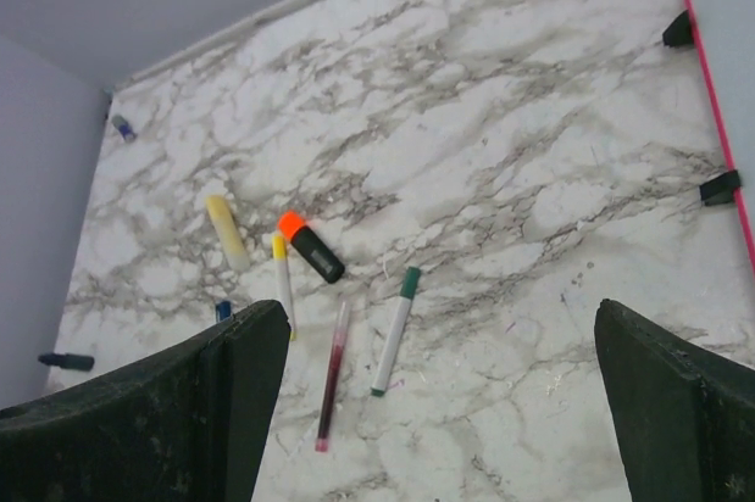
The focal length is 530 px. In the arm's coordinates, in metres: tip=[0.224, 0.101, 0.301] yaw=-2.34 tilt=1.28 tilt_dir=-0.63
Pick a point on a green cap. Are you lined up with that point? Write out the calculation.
Green cap: at (414, 271)
Where the gripper would land if lowered straight down: (620, 401)
Gap right in the image ≈ -0.175 m
Gap up in the image ≈ 0.127 m
Image right, in the arm's axes = (cos(yaw), sin(yaw)) = (cos(-2.34), sin(-2.34)) = (-0.696, -0.718)
Image up, in the arm's axes = (-sin(yaw), cos(yaw)) = (0.718, -0.696)
Move = gap right * image right + gap up * image up = -0.175 * (-0.696, -0.718) + 0.127 * (0.718, -0.696) = (0.213, 0.037) m
New position = tip + move = (0.224, 0.101) + (0.213, 0.037) = (0.437, 0.138) m
Length of the move = sqrt(0.213^2 + 0.037^2) = 0.216 m
Lined up (within 0.02 m)? 0.216 >= 0.02, so no
